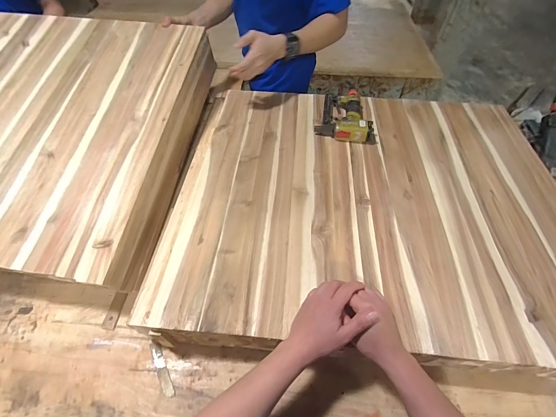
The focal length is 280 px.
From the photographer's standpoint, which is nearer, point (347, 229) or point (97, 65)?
point (347, 229)

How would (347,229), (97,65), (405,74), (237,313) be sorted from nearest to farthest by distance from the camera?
(237,313) → (347,229) → (97,65) → (405,74)

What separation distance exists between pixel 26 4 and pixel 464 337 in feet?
5.304

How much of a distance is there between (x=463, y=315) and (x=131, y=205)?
630 mm

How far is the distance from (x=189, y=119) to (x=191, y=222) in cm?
31.8

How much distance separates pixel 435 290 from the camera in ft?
1.628

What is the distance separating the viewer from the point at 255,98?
845 mm

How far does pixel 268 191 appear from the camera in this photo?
62.9cm

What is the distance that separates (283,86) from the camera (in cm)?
106.4

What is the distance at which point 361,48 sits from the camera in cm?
165.7

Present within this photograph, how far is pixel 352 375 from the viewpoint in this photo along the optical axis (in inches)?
20.67

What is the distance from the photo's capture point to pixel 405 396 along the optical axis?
376 mm

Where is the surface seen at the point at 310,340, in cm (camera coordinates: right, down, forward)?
(4.6, 18.6, 39.7)

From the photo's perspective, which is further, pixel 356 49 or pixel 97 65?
pixel 356 49

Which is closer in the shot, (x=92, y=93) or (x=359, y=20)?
(x=92, y=93)

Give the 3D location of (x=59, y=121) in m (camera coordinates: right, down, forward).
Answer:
(-0.503, -0.200, 0.653)

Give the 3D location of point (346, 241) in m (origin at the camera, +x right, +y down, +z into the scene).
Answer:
(0.134, 0.065, 0.552)

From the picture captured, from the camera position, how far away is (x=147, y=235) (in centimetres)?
62.8

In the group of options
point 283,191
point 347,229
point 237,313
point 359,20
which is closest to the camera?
point 237,313

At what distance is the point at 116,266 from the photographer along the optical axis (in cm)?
52.3

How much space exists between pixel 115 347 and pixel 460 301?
0.638m

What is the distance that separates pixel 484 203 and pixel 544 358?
11.85 inches

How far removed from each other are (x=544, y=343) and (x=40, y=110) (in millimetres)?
1099
